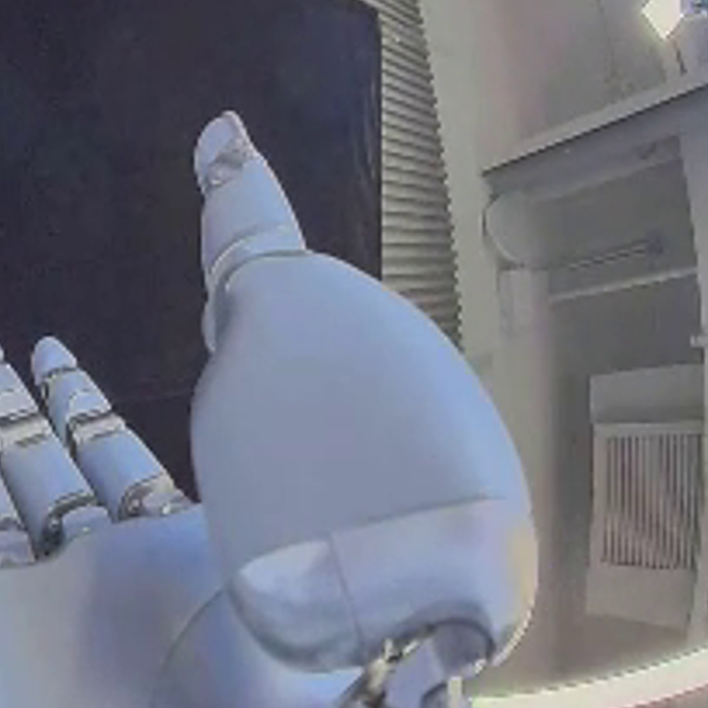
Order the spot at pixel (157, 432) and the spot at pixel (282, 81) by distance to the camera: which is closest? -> The spot at pixel (157, 432) is closer to the camera.
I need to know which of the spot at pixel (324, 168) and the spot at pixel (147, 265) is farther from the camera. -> It would be the spot at pixel (324, 168).
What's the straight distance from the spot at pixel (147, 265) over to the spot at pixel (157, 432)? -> Straight line: 24.7 centimetres.
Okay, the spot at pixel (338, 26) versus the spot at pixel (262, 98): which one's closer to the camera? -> the spot at pixel (262, 98)
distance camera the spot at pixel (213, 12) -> It's about 79.3 centimetres away.
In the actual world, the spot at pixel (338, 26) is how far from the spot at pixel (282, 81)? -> About 24.5 centimetres, straight-line.
